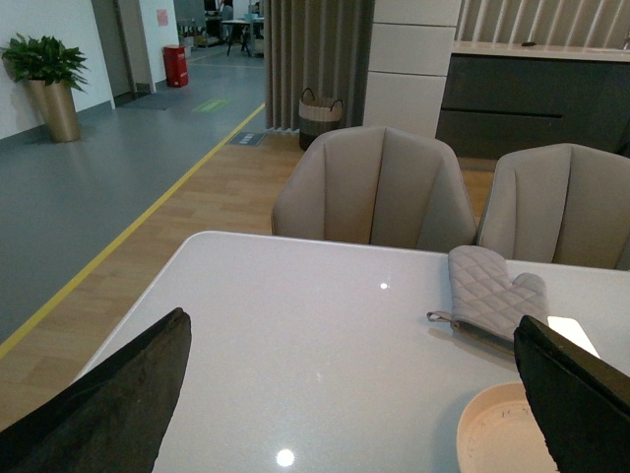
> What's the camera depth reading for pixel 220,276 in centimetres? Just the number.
70.9
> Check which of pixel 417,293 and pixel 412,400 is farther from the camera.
pixel 417,293
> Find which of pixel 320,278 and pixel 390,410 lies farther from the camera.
pixel 320,278
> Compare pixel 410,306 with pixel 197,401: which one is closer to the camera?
pixel 197,401
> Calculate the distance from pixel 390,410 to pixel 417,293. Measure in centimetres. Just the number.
24.5
